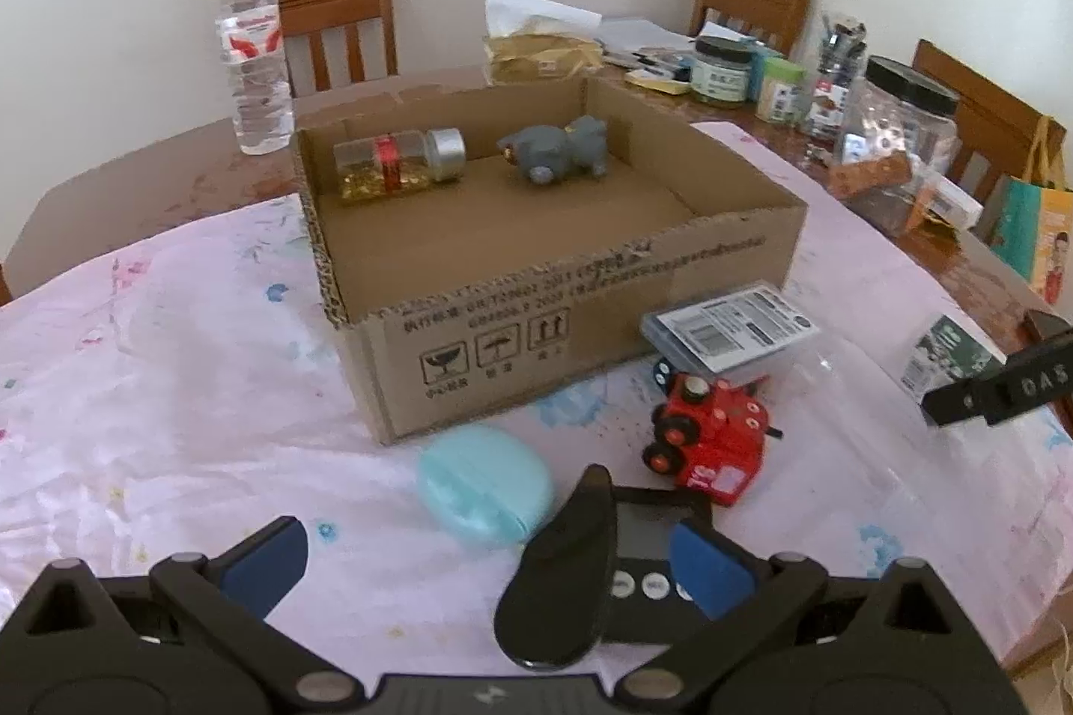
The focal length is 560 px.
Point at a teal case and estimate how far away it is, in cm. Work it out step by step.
Location: (485, 486)
Endpoints: (433, 438), (535, 529)
Size in the image = √((535 - 433)² + (529 - 438)²) = 137 px
Actual size ≈ 5.7 cm
Depth = focal length × actual size / size in the image = 560 × 5.7 / 137 = 23.3 cm
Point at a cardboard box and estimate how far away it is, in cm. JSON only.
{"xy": [570, 305], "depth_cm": 23.5}
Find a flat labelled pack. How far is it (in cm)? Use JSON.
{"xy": [728, 329], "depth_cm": 24.6}
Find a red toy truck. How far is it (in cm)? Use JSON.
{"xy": [708, 433], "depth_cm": 20.4}
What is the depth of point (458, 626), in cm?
19.8
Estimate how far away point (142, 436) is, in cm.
25.5
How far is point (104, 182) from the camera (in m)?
0.501
